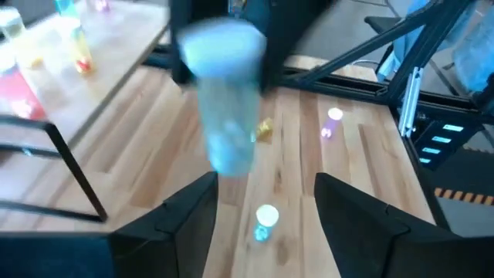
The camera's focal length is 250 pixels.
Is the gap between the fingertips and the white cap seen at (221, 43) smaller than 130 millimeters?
Yes

